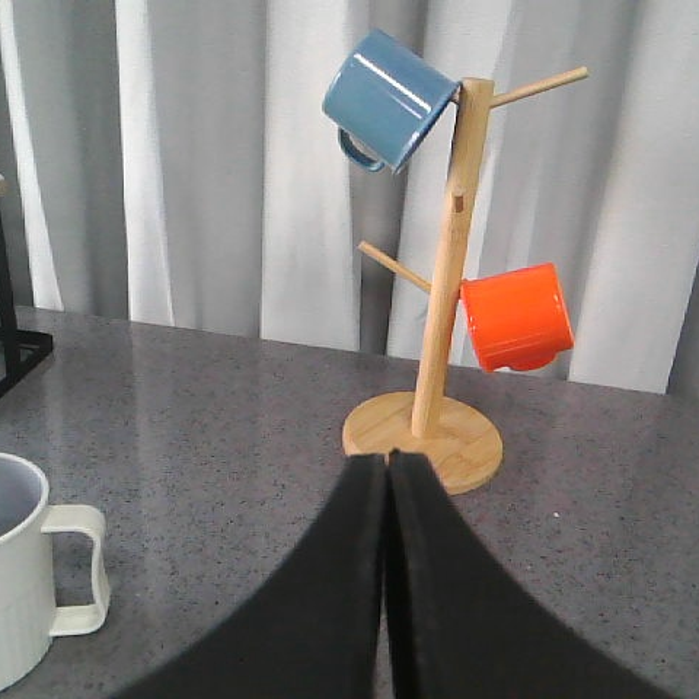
<question>Suppose the frame were flipped horizontally; would the cup then be leftward of the orange mug?</question>
<answer>no</answer>
<question>For an observer opposite the camera and looking at it, does the orange mug appear to the right of the cup?</question>
<answer>no</answer>
<question>Treating the picture as a map oriented with north at the top, which is further south: the cup or the wooden mug tree?</question>
<answer>the wooden mug tree</answer>
